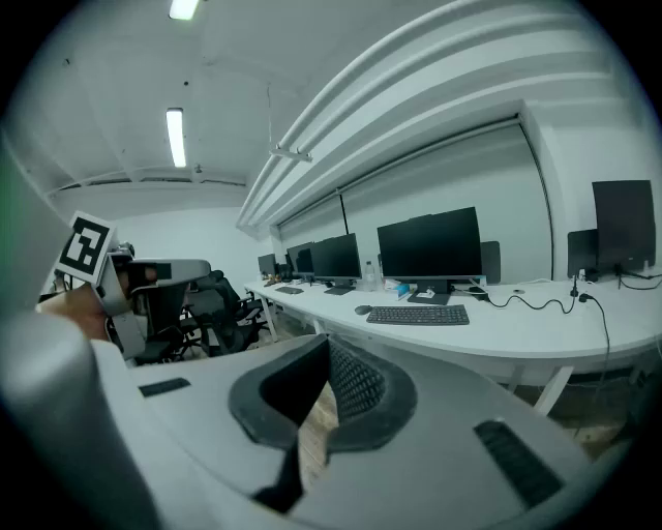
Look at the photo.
viewer distance to point (274,126): 2.00 m
point (344,247)–point (274,126) distance: 2.47 m
Distance (point (218,171), point (283,121)): 2.07 m
point (375,320)/point (320,194) farther from lens: point (320,194)
farther of point (344,247) and point (340,188): point (340,188)
est. distance point (340,188) to point (375,320): 1.47 m
point (283,121) vs point (218,171) nearer: point (283,121)
